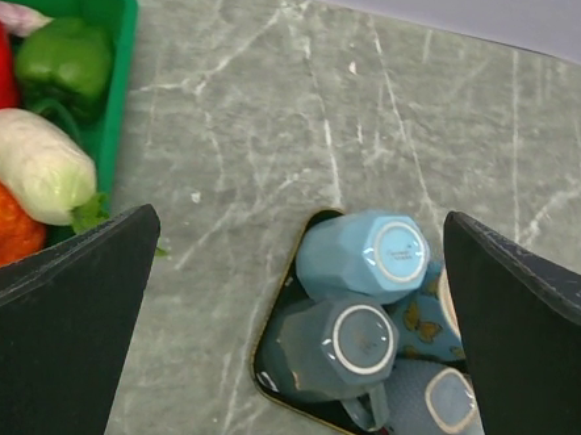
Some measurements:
Input: Seen from the wrist camera, if a straight sideways move brings the gripper against the faceted light blue mug at (373, 254), which side of the faceted light blue mug at (373, 254), left or right, gets touched?
Output: left
Input: Would pushing the butterfly mug at (422, 317) to the left, as seen from the camera, move it toward the dark grey mug at (326, 350)?
Output: yes
Input: Seen from the camera, does reaching the dark grey mug at (326, 350) from its left put the hand between the butterfly mug at (422, 317) and the dark grey mug at (326, 350)?
Output: no
